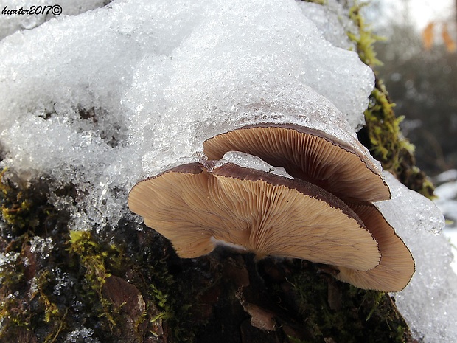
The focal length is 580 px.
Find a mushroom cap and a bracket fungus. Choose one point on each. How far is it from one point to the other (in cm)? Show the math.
Mushroom cap: at (252, 216), depth ≈ 18.8 cm
Bracket fungus: at (281, 203), depth ≈ 17.7 cm
Difference in the image plane ≈ 1.0 cm
Depth difference = 18.8 − 17.7 = 1.1 cm
Distance = √(difference in the image plane² + depth difference²) = √(1.0² + 1.1²) = 1.5 cm
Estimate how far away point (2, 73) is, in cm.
22.1
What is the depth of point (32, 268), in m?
0.206
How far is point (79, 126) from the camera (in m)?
0.221
